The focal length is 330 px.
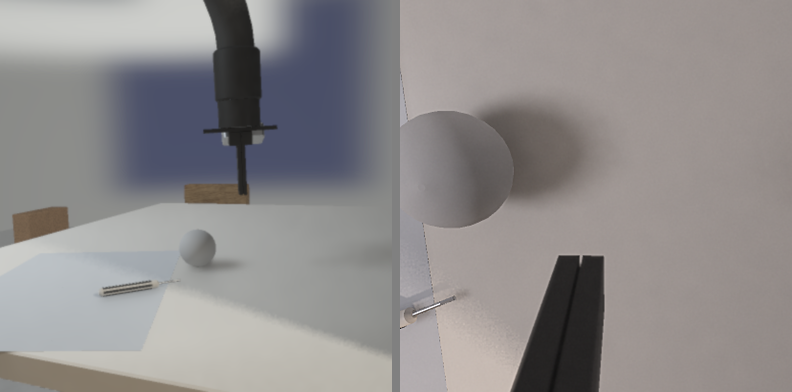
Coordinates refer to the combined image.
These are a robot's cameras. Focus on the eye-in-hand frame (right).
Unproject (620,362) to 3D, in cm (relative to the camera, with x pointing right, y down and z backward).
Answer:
(1.8, 12.3, -23.8)

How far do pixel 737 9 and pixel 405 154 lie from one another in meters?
0.17

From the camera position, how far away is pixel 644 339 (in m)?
0.23

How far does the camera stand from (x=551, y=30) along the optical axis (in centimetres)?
17.0

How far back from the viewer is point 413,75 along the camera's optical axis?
181 millimetres

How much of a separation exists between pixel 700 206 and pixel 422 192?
5.79 inches

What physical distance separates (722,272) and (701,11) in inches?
6.12

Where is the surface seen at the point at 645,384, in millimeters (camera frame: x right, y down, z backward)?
(39, 144, -244)

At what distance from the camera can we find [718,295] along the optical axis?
0.22m

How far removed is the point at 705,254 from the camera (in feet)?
0.68

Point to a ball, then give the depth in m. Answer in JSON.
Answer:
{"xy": [448, 169], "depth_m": 0.140}

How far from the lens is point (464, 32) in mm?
173

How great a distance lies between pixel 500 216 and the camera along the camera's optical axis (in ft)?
0.67

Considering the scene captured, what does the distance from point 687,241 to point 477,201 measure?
12.6 centimetres

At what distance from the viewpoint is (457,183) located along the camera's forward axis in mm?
142
